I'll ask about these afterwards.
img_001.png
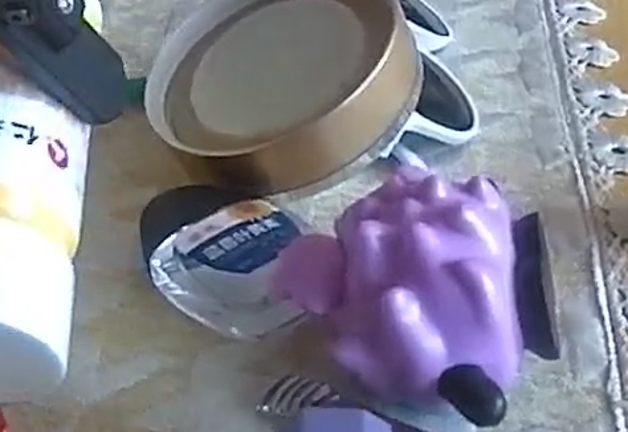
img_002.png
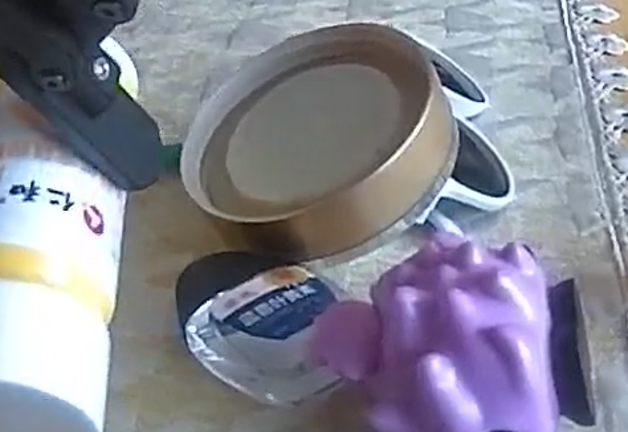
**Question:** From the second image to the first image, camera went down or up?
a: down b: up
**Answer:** a

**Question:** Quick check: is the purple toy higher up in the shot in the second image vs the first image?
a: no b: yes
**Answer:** a

